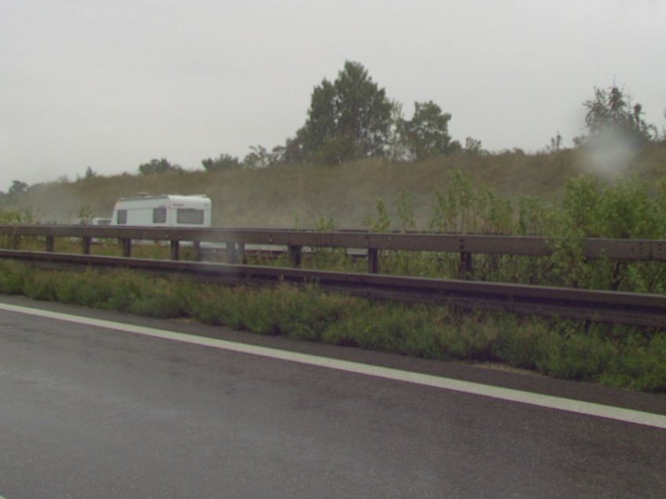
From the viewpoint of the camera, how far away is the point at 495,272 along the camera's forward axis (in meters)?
9.07

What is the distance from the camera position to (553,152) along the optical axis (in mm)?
44314

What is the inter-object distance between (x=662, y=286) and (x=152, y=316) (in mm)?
6761

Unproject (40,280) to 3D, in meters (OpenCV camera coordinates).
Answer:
(-4.94, 0.50, 13.56)

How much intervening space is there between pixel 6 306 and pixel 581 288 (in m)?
9.17

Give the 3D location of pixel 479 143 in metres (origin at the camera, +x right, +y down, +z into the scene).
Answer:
(9.04, -6.37, 47.69)

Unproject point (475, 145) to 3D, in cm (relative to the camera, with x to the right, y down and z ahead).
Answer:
(884, -627, 4804)

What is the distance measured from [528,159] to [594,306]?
126 feet

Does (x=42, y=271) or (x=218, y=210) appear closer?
(x=42, y=271)

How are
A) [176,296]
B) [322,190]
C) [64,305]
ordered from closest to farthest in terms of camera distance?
[176,296], [64,305], [322,190]

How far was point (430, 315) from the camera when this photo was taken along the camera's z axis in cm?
807

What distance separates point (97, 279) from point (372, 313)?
5684 mm

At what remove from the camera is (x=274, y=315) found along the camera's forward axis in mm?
9428

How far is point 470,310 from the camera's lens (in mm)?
8288

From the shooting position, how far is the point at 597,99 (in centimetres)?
6818

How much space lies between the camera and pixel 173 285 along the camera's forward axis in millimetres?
11375

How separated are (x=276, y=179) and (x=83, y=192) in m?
25.4

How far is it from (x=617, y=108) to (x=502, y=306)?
214 ft

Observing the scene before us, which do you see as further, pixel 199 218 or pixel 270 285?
pixel 199 218

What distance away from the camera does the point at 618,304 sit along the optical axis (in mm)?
6898

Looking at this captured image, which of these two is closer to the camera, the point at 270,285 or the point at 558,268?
the point at 558,268

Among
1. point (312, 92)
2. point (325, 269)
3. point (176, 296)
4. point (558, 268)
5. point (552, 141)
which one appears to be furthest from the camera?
point (312, 92)

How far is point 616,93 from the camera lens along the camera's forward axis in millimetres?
66634
